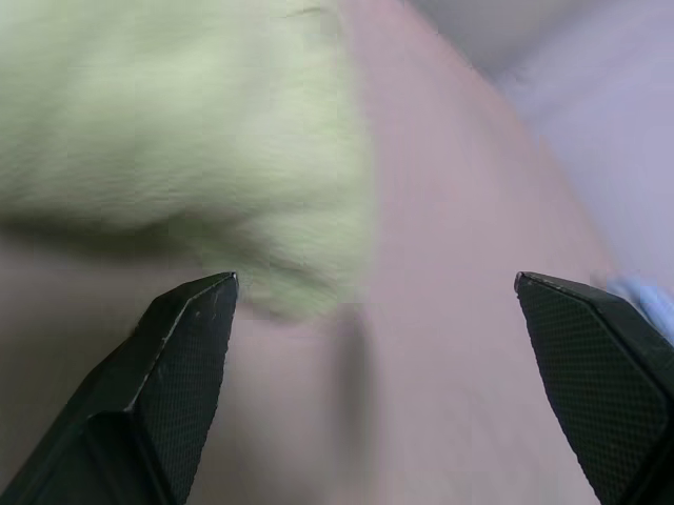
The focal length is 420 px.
Depth reading at the surface at (447, 489)? (in inches) Answer: 5.7
Depth reading at the surface at (394, 350)? (in inches) Answer: 6.4
Depth reading at the surface at (37, 283)? (in inches) Answer: 3.3
Depth reading at the surface at (250, 332)? (in inches) Answer: 4.6
Depth reading at the surface at (467, 392)? (in inches) Answer: 7.2
Depth reading at the surface at (363, 401)? (in inches) Answer: 5.5
Distance of the surface at (213, 270) from camera < 2 inches? Answer: no
